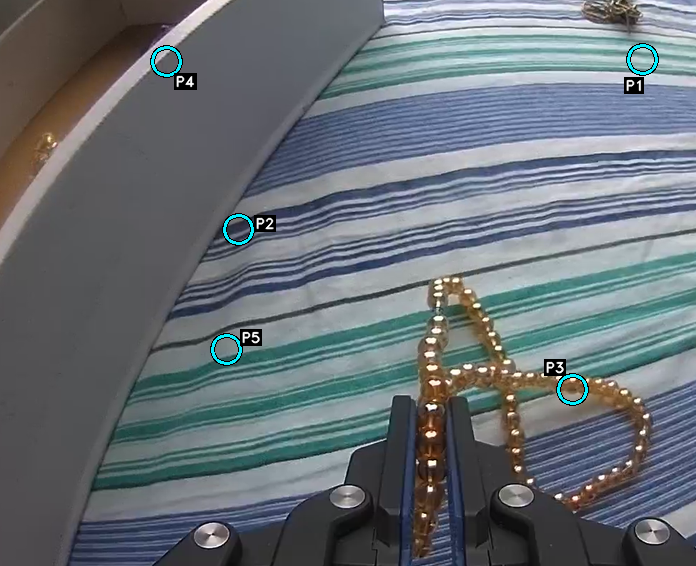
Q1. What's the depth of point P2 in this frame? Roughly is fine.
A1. 225 mm.

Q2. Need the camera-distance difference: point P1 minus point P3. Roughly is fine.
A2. 95 mm.

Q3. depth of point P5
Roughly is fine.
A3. 194 mm.

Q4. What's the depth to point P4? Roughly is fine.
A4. 148 mm.

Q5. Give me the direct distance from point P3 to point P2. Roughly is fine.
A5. 177 mm.

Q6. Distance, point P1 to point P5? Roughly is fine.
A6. 353 mm.

